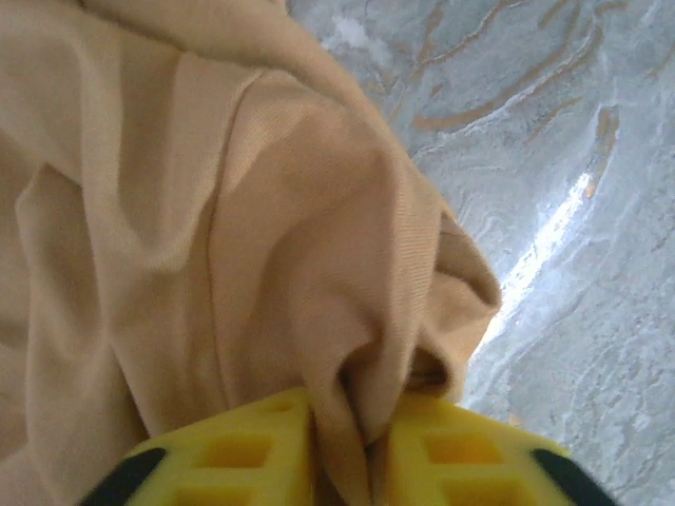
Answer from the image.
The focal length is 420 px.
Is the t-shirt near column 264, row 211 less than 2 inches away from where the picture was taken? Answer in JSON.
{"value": false}
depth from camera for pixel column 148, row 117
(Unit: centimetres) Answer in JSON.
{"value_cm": 7.3}
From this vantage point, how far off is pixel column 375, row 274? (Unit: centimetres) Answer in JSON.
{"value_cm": 6.7}
